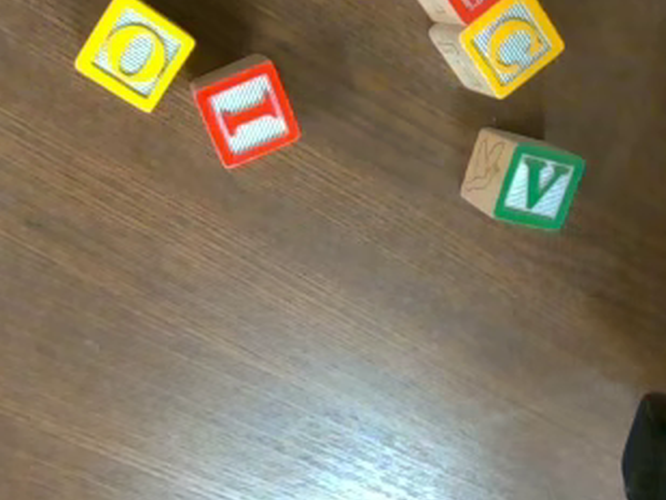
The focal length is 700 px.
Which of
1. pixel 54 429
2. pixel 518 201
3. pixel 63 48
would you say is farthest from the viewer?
pixel 54 429

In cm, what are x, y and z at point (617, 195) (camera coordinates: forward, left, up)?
(32.1, -12.2, 2.5)

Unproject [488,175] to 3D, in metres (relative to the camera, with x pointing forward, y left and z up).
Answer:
(0.285, -0.060, 0.030)

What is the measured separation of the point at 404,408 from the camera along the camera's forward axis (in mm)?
336

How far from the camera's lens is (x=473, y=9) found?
0.25 meters

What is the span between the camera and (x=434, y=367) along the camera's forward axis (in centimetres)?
33.2

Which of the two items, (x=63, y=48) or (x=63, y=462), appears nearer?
(x=63, y=48)

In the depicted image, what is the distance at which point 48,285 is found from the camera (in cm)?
27.6

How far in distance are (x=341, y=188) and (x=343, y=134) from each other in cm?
2.2

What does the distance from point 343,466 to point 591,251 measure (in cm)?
15.0

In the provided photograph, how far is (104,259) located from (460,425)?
18.4 cm

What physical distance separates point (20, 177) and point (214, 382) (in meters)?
0.12

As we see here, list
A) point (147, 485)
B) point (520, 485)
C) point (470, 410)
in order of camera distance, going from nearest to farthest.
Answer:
point (147, 485)
point (470, 410)
point (520, 485)

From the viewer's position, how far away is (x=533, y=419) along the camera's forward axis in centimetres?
35.4

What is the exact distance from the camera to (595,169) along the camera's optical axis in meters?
0.32

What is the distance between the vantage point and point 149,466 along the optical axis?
0.32 metres

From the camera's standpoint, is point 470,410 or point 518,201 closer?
point 518,201

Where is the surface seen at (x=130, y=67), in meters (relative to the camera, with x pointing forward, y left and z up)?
(0.226, 0.068, 0.061)

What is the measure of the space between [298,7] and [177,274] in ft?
0.39

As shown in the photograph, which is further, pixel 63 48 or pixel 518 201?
pixel 518 201

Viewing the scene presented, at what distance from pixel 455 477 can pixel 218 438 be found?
0.390 ft

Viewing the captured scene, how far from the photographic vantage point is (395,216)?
0.30 m

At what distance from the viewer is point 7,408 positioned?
291 mm
